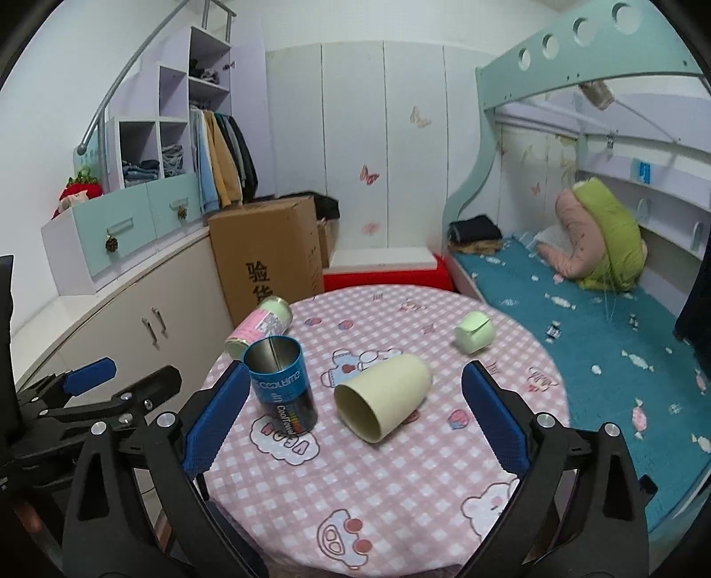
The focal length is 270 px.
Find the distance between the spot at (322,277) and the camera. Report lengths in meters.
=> Estimated at 1.492 meters.
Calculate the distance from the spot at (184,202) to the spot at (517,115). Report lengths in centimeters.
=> 205.8 centimeters or so.
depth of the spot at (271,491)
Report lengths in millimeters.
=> It's about 222 millimeters away.
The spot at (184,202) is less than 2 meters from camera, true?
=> Yes
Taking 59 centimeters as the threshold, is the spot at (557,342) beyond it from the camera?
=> Yes
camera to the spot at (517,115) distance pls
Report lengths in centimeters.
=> I'd say 133.9 centimeters.
